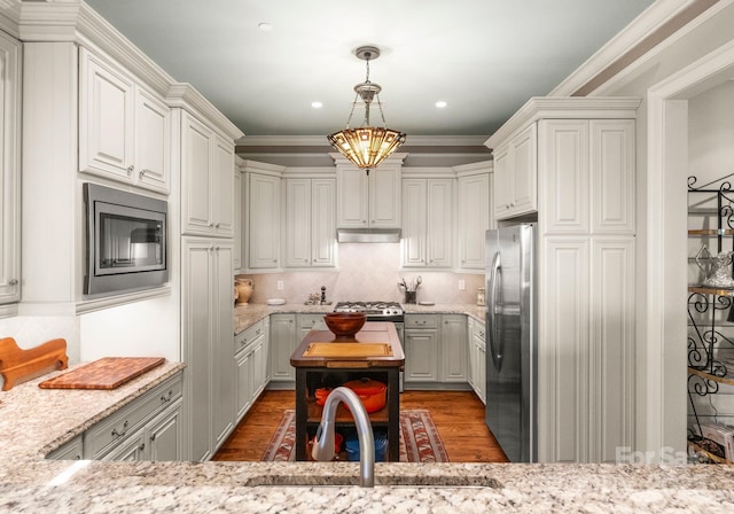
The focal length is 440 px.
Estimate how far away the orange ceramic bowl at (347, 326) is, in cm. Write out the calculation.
Edge pixels: (323, 319), (366, 319)
True size ≈ 30.4 cm
Size in pixels = 366 − 323 = 43 px
Distance = focal length × true size / size in pixels = 440 × 30.4 / 43 = 311.1 cm
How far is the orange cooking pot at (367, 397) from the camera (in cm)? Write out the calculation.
Edge pixels: (344, 386), (386, 386)
True size ≈ 24.2 cm
Size in pixels = 386 − 344 = 42 px
Distance = focal length × true size / size in pixels = 440 × 24.2 / 42 = 253.5 cm
